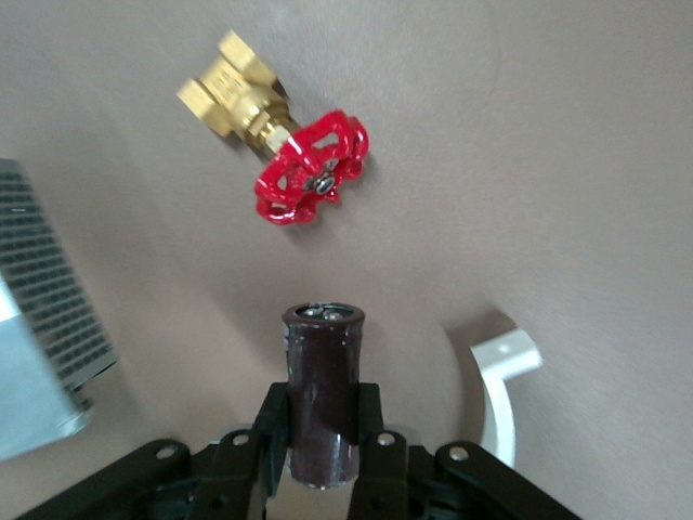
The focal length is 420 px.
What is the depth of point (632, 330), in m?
0.193
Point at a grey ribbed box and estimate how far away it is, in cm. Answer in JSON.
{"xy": [43, 314], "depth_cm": 18.0}
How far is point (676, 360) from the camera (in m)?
0.195
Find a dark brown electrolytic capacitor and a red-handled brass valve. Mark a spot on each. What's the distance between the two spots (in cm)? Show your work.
Dark brown electrolytic capacitor: pixel (323, 395), depth: about 14.7 cm
Red-handled brass valve: pixel (309, 167), depth: about 14.2 cm
Difference in the image plane: about 7.9 cm
Depth difference = 14.7 - 14.2 = 0.5 cm
Total distance = sqrt(difference in the image plane^2 + depth difference^2) = sqrt(7.9^2 + 0.5^2) = 7.9 cm
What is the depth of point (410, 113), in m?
0.181
